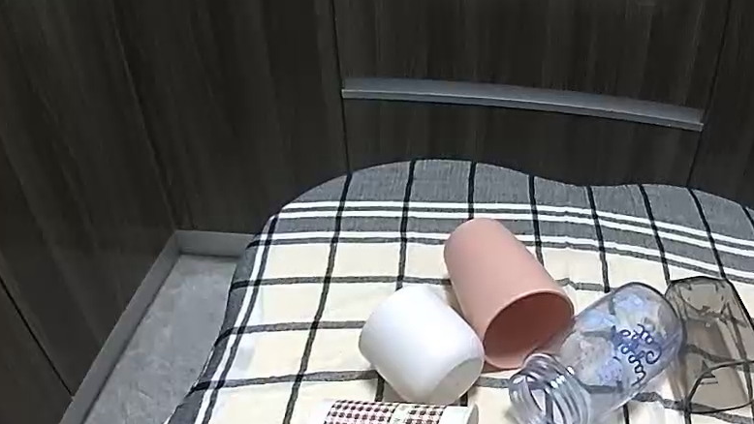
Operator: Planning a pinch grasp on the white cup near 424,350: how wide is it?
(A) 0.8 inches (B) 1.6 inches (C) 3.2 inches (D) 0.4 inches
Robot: (C) 3.2 inches
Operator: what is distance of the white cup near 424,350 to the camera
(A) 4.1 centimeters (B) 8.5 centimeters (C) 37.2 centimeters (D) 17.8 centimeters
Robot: (C) 37.2 centimeters
